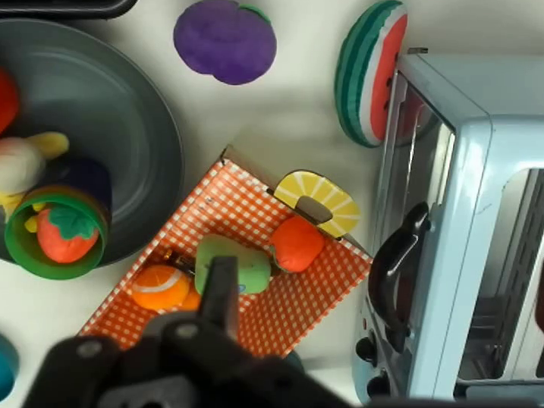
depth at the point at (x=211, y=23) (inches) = 17.4
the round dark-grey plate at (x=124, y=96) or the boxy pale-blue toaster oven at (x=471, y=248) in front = boxy pale-blue toaster oven
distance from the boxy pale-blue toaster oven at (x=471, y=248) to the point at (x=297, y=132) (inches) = 8.9
